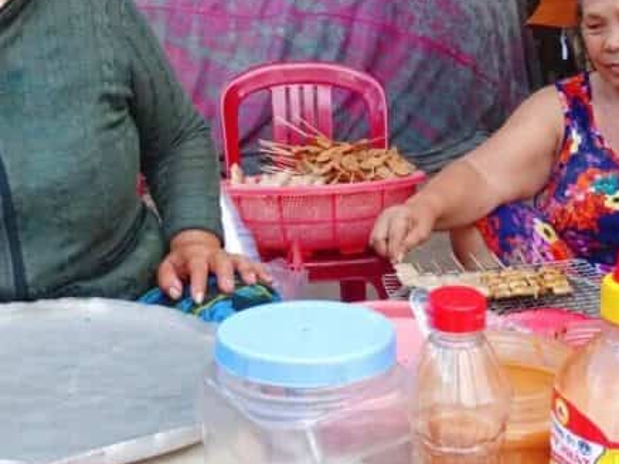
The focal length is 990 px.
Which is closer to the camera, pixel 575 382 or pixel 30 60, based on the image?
pixel 575 382

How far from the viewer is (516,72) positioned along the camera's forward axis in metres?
5.54

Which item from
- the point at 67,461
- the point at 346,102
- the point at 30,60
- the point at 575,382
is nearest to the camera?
the point at 575,382

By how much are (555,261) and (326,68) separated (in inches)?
60.7

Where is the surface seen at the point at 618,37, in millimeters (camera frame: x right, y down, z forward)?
(750, -473, 2365)

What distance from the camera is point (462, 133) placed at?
5.22m

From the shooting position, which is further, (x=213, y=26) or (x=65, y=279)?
(x=213, y=26)

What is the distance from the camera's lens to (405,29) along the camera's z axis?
16.6ft

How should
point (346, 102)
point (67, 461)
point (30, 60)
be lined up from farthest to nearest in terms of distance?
point (346, 102) → point (30, 60) → point (67, 461)

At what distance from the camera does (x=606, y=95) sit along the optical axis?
8.29 feet

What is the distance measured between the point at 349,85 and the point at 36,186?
2.05 meters

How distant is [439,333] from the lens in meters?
0.82

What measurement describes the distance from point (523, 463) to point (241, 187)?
189 cm

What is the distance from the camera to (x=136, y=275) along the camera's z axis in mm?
1774

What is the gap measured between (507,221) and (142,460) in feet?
5.27

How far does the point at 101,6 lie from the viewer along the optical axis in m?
1.75

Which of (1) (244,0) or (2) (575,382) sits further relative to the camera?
(1) (244,0)

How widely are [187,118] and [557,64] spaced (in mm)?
5413

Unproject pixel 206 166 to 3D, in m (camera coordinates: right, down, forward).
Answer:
(-0.20, -0.13, 1.90)

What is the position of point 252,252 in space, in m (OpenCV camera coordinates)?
(-0.13, 0.04, 2.24)

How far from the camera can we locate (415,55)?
5079 mm

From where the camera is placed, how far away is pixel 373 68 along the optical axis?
503 centimetres

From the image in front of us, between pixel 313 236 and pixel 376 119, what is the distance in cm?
72
